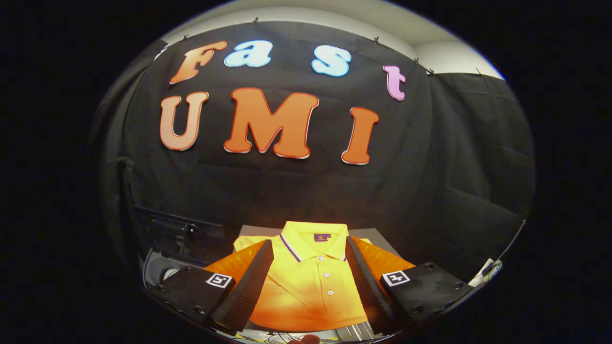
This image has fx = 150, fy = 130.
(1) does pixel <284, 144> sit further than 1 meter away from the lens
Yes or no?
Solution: no
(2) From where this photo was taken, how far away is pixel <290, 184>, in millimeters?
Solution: About 709 millimeters from the camera.
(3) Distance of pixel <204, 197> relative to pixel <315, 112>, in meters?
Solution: Around 0.727 meters.
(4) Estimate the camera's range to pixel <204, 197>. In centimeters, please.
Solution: Roughly 64.8 centimeters from the viewpoint.
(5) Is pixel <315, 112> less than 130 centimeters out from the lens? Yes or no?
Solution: yes
